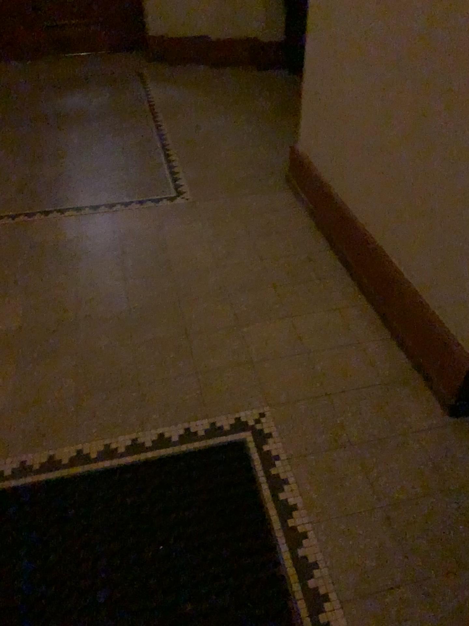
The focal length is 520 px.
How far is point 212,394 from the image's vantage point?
1.73 metres

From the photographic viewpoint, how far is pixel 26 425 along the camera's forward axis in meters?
1.64

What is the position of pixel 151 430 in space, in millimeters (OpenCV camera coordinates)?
(-255, 385, 1617)

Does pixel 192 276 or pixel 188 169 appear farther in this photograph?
pixel 188 169

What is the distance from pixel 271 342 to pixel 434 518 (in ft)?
2.60

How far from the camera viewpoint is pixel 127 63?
472 centimetres

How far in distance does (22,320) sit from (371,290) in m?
1.36

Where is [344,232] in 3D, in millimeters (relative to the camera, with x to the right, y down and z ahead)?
(469, -313, 2199)

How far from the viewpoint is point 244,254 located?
2.35m

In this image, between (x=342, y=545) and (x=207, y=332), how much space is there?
895mm

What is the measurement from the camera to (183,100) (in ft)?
13.0

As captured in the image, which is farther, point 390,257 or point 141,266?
point 141,266

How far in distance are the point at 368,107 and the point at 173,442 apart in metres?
1.34

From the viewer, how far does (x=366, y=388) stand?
173cm

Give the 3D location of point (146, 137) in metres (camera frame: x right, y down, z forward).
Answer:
(-0.57, -1.12, 3.43)

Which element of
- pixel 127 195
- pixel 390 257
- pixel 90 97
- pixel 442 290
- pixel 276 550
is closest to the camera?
pixel 276 550

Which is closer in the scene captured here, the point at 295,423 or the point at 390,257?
the point at 295,423

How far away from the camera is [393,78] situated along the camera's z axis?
1667 millimetres

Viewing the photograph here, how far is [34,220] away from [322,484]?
1.94 m

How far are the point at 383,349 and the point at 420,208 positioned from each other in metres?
0.52

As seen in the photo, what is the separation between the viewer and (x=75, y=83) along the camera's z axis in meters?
4.31

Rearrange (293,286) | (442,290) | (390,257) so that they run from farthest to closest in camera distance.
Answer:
(293,286), (390,257), (442,290)

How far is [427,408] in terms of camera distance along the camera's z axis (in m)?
1.65
